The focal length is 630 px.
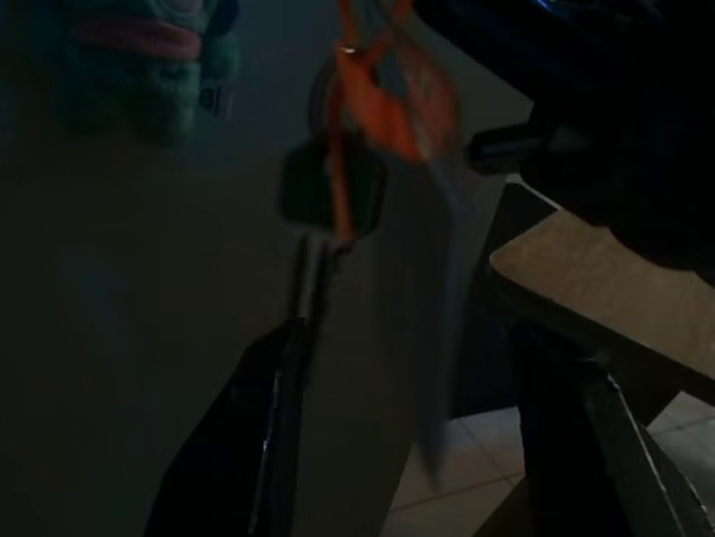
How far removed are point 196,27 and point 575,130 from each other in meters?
0.17

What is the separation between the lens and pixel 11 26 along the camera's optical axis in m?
0.25

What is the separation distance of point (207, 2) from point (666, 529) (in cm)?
23.9

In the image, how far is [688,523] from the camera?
66 mm

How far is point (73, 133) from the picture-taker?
0.28 meters

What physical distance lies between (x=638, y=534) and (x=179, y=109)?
23.3 cm

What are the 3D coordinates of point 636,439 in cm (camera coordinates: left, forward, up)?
(-3.3, 7.5, -2.1)

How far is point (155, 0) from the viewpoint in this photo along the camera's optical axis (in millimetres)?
231

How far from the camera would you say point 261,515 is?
0.220 ft

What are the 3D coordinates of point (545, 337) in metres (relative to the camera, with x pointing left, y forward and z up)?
(-0.029, 0.097, -0.011)

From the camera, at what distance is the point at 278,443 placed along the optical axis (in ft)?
0.25

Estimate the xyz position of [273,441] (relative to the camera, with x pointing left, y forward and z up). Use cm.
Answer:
(1.0, 7.6, -2.1)

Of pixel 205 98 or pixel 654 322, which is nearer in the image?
pixel 205 98

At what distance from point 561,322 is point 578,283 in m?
0.04

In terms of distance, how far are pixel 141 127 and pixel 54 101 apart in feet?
0.15

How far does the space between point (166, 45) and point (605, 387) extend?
0.697 feet

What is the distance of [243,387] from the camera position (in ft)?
0.28

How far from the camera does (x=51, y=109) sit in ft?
0.90

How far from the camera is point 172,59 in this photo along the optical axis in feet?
0.79
